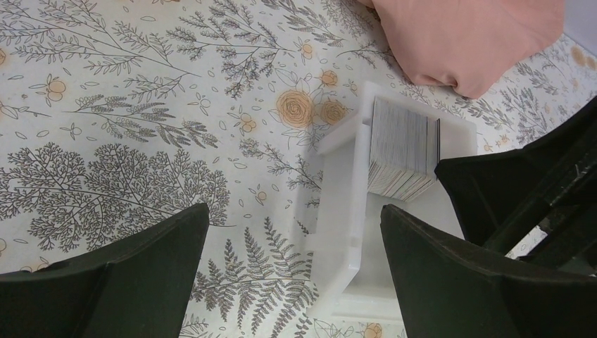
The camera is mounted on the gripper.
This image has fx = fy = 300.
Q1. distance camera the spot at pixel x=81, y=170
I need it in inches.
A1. 8.5 in

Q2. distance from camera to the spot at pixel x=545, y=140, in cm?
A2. 14.2 cm

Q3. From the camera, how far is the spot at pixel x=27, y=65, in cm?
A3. 21.8 cm

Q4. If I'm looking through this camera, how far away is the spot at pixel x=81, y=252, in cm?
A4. 20.7 cm

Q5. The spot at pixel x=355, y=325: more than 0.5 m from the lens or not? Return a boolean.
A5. false

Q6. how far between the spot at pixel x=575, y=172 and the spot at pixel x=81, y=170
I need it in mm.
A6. 289 mm

